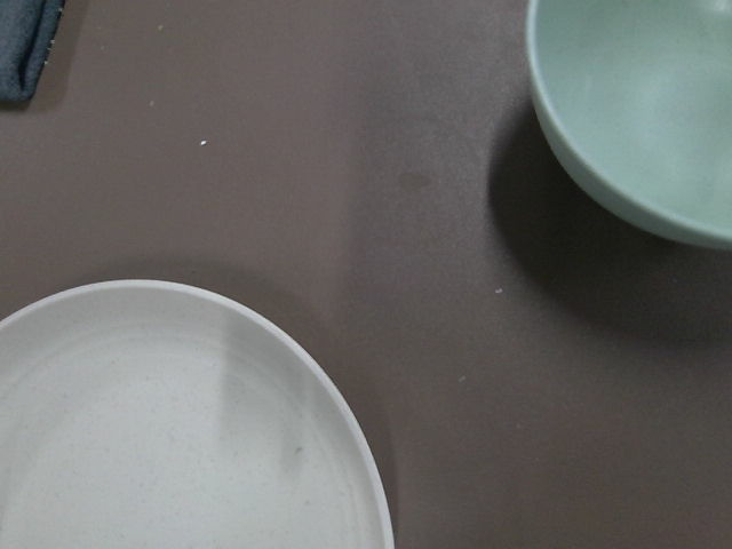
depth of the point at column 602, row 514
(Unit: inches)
7
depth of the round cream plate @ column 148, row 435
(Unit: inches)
8
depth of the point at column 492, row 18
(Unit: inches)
9
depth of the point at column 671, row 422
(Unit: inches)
7
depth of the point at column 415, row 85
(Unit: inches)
9
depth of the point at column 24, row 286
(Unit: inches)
9
